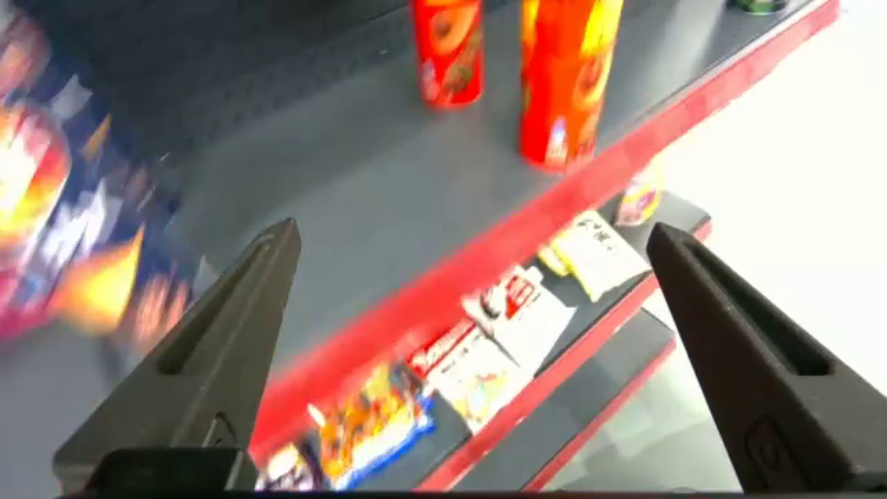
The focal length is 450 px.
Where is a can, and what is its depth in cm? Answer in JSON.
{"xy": [441, 68], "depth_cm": 44.6}
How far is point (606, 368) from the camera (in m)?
1.135
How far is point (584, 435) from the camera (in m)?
1.051
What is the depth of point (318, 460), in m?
0.634
